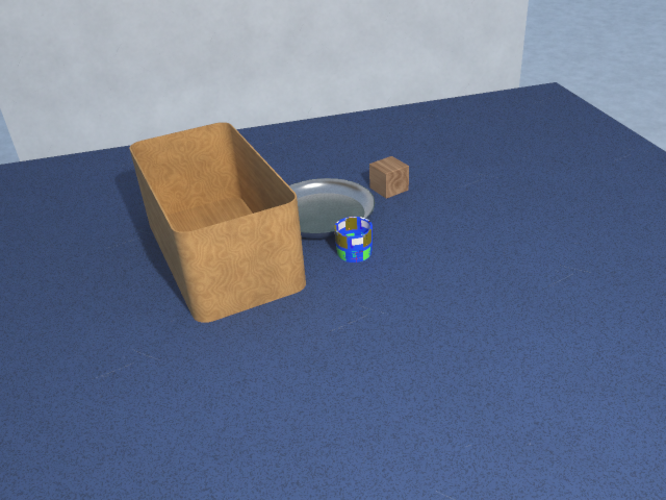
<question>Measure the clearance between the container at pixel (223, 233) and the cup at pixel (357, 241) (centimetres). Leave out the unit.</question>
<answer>5.4</answer>
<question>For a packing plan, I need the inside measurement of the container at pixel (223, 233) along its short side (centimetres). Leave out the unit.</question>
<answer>13.5</answer>
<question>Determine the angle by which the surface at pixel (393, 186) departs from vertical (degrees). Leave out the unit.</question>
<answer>0</answer>
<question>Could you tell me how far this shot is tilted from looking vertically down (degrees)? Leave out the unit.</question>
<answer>56</answer>
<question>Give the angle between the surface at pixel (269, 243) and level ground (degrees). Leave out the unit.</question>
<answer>90</answer>
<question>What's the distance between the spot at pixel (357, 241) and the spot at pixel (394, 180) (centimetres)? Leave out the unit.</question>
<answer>17.3</answer>
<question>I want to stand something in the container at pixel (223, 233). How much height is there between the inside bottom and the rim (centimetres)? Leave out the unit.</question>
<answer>11.7</answer>
